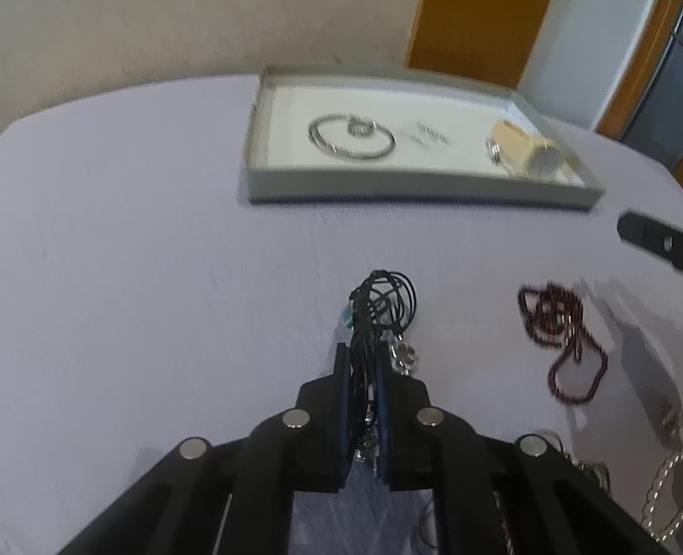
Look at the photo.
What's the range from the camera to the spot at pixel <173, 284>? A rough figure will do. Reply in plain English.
About 16 cm from the camera.

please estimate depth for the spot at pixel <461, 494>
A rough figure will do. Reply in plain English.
5 cm or so.

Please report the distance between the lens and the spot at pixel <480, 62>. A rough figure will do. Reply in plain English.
Maybe 34 cm.

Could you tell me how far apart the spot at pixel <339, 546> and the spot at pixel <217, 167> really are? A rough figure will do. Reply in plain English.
24 cm or so.

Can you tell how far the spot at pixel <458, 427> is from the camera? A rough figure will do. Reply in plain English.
I'd estimate 7 cm.

